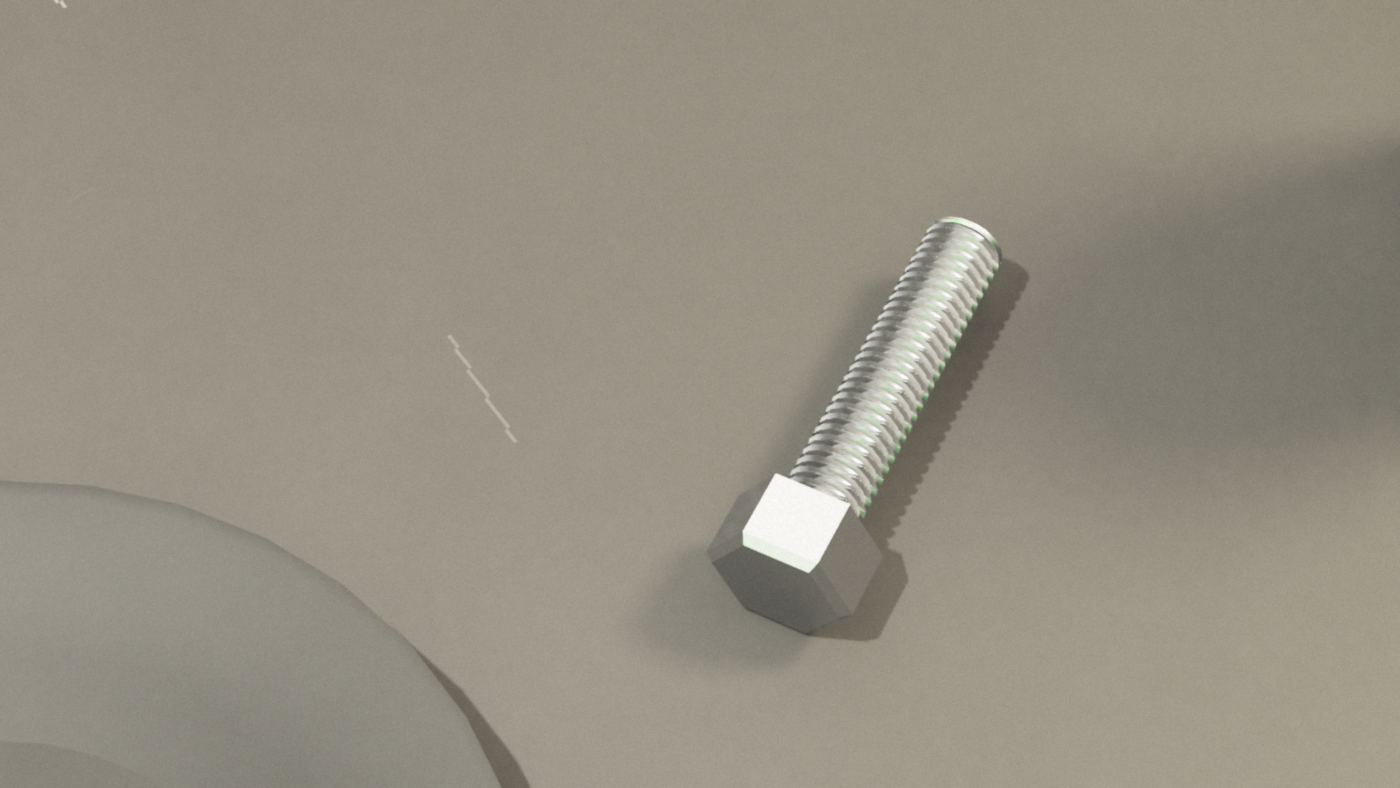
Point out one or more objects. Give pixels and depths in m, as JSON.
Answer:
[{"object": "bolt", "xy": [817, 513], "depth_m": 0.485}]

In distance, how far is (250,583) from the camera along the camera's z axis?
0.484 m

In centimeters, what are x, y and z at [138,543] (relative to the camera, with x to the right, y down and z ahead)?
(-9.9, 2.6, 48.8)

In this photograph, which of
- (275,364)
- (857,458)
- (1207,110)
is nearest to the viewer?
(857,458)

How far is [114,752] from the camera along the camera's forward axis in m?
0.482

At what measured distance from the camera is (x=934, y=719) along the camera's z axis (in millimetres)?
491

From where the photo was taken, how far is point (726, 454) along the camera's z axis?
52.2 centimetres

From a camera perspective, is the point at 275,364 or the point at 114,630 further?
the point at 275,364

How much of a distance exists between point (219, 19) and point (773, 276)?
0.439ft

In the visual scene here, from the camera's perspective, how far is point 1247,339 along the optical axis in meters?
0.536

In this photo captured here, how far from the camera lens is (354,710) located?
1.552 feet

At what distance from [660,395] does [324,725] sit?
9.7 centimetres

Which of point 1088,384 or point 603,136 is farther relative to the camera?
point 603,136

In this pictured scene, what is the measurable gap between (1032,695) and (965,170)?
0.391ft

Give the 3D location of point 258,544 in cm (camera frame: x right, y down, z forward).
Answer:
(-7.7, 2.6, 48.5)

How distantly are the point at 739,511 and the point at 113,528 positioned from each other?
0.111 metres

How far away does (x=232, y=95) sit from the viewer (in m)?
0.571

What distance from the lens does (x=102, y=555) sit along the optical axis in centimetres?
48.9
